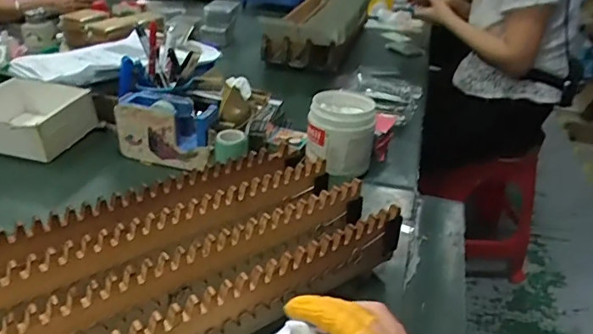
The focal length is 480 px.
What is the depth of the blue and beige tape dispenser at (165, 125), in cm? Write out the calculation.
Endpoints: (113, 108), (211, 126)
Actual size ≈ 13.5 cm
Size in the image = √((211 - 113)² + (126 - 108)²) = 100 px
Distance = focal length · actual size / size in the image = 480 · 13.5 / 100 = 64.8 cm
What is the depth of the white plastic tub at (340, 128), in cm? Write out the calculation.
Endpoints: (340, 90), (340, 176)
Actual size ≈ 12.6 cm
Size in the image = 176 - 90 = 86 px
Distance = focal length · actual size / size in the image = 480 · 12.6 / 86 = 70.3 cm
